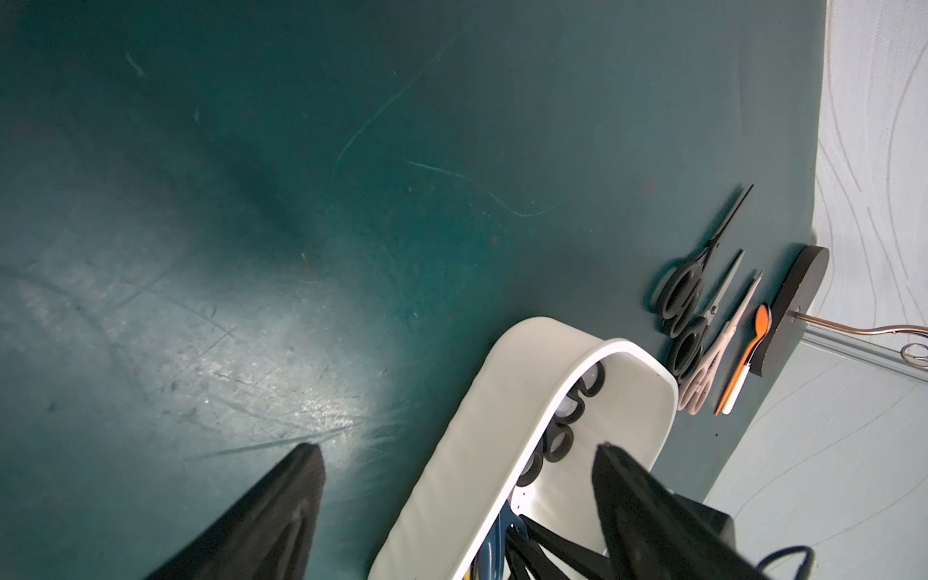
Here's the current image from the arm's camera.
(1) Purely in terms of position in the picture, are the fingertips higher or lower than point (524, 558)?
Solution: higher
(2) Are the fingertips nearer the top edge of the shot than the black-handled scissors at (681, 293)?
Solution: no
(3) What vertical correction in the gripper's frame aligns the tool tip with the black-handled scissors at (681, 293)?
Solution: down 6.6 cm
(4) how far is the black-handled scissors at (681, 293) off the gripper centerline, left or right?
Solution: right 21.9 cm
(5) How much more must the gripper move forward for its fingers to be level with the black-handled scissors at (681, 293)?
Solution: roughly 21.9 cm
